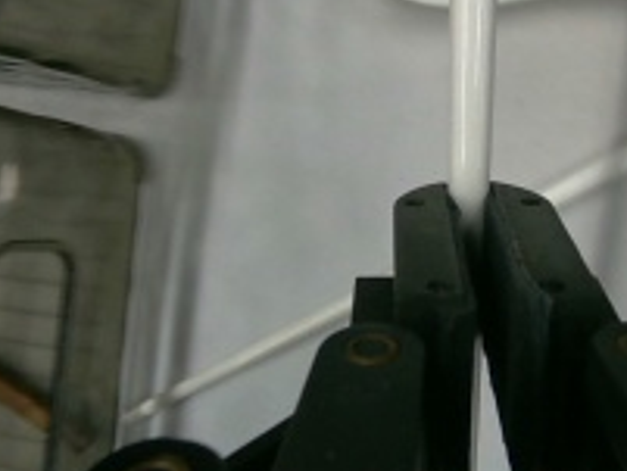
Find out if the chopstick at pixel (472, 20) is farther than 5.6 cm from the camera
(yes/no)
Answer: yes
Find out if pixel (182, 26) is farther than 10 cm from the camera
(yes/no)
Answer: yes
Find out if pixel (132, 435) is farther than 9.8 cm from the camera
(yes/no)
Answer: yes
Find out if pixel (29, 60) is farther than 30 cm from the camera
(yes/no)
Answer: no
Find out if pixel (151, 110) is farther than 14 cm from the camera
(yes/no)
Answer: yes
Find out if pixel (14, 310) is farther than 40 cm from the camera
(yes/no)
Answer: no
